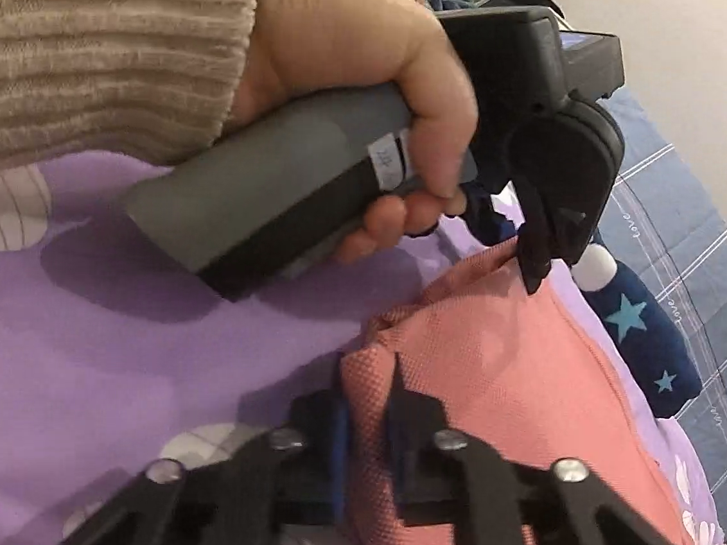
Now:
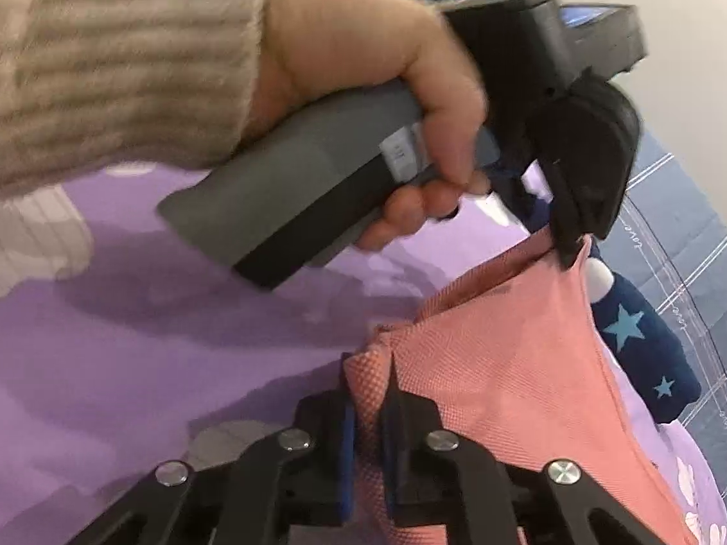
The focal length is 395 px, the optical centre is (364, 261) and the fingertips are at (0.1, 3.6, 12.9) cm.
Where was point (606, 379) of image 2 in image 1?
[606, 374]
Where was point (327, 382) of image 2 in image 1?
[319, 382]
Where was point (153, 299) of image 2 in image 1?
[120, 281]
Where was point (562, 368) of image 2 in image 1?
[563, 364]
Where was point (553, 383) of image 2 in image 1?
[554, 379]
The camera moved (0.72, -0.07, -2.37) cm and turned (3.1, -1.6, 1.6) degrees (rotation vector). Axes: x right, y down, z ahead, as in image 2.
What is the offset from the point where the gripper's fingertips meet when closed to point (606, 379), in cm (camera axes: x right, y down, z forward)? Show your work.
In image 1: (606, 374)
Lens distortion: too large to triangulate
Depth by eye ≈ 26.7 cm
Right of the camera ≈ 19.7 cm
Down from the camera ≈ 9.6 cm
Offset = (right, down, depth) − fingertips = (19.7, 9.6, 26.7) − (0.1, 3.6, 12.9) = (19.6, 6.0, 13.8) cm
Between the fingers? no
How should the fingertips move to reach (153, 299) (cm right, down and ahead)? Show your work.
In image 1: (120, 281)
Lens distortion: too large to triangulate
Depth by eye ≈ 12.2 cm
Right of the camera ≈ -7.3 cm
Down from the camera ≈ 1.3 cm
Offset = (right, down, depth) − fingertips = (-7.3, 1.3, 12.2) − (0.1, 3.6, 12.9) = (-7.4, -2.3, -0.7) cm
Between the fingers? no
